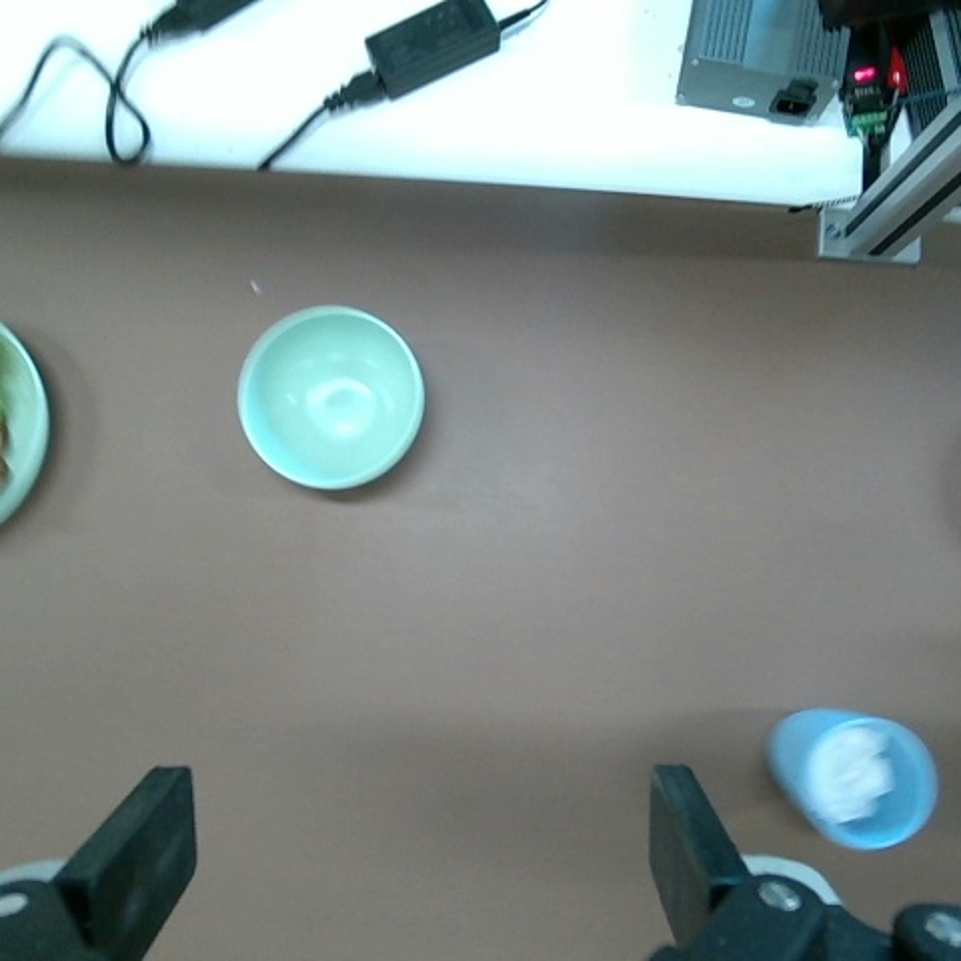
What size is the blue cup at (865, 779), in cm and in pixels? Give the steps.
Actual span ≈ 9.9 cm
Edges: (777, 779), (935, 779)
Apparent span = 935 − 777 = 158 px
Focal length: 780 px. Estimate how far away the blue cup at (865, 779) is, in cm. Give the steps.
Depth = focal length × actual span / apparent span = 780 × 9.9 / 158 = 48.9 cm
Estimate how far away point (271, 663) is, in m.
0.604
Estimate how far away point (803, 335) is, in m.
0.618
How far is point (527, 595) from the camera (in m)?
0.603
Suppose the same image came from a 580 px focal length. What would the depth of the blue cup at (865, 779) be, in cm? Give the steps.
Depth = focal length × actual span / apparent span = 580 × 9.9 / 158 = 36.3 cm
